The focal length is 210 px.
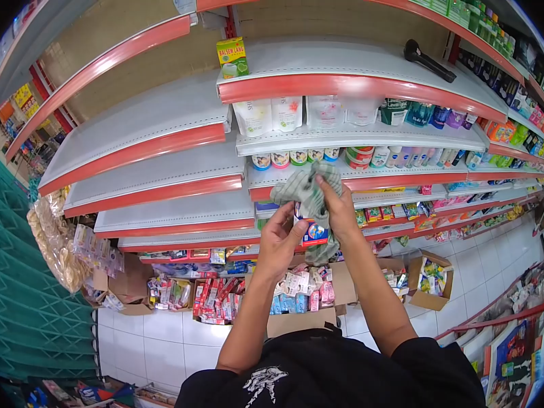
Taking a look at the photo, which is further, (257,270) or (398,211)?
(398,211)

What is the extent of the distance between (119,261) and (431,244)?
7.427 feet

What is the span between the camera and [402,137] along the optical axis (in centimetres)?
45.5

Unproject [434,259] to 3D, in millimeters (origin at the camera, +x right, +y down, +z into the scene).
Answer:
(1124, 372, 1087)

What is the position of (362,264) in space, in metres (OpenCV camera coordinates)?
(0.150, 0.099, 0.313)

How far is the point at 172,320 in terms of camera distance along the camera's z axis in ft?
4.323

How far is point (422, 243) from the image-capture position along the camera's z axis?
131.9 centimetres

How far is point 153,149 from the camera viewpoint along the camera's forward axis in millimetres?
421

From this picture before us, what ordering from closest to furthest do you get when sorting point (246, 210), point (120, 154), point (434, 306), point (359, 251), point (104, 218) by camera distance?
point (359, 251) < point (120, 154) < point (246, 210) < point (104, 218) < point (434, 306)

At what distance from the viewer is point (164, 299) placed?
46.46 inches

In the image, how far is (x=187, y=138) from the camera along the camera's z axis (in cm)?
41.7

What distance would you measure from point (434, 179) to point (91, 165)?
3.977 ft

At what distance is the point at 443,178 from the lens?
65.7cm

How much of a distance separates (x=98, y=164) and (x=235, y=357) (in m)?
0.585

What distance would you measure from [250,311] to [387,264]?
1194 mm

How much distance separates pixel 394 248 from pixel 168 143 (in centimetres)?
151.7

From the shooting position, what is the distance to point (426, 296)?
0.988 m

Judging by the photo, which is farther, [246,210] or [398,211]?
[398,211]

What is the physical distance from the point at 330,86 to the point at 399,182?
1.760ft

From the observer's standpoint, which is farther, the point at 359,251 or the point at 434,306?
the point at 434,306

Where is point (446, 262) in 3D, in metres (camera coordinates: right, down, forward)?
(1.296, 0.421, 1.100)

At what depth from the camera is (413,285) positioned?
1064 mm

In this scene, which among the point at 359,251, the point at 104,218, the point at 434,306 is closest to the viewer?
the point at 359,251
